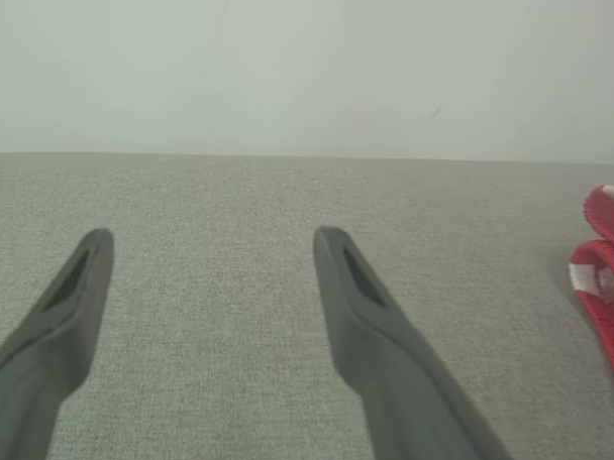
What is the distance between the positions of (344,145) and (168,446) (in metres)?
0.532

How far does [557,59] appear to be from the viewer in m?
0.670

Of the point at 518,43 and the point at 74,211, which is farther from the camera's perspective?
the point at 518,43

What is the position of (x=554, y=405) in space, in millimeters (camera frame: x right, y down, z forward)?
(114, 82, 250)

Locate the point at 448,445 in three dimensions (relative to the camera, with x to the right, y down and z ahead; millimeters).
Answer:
(18, 28, 68)

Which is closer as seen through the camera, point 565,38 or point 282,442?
point 282,442

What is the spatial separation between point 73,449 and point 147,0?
0.510 metres

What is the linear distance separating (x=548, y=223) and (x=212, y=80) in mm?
400

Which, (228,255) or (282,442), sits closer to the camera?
(282,442)

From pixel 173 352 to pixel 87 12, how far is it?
0.472m

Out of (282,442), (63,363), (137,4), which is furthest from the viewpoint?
(137,4)

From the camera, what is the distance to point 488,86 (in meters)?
0.672

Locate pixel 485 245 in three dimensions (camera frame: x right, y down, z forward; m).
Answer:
(0.117, 0.010, 0.355)

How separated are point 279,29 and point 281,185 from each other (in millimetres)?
275

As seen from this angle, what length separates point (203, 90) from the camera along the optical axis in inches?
23.82

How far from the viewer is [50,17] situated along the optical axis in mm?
524

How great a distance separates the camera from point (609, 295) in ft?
0.983

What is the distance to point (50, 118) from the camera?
580 mm

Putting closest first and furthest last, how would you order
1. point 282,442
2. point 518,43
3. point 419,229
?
point 282,442 < point 419,229 < point 518,43

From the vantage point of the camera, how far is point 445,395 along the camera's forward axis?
0.073m

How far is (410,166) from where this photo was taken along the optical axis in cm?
47.1

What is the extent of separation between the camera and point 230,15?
56.8cm

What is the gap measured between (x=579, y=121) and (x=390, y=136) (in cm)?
25.2
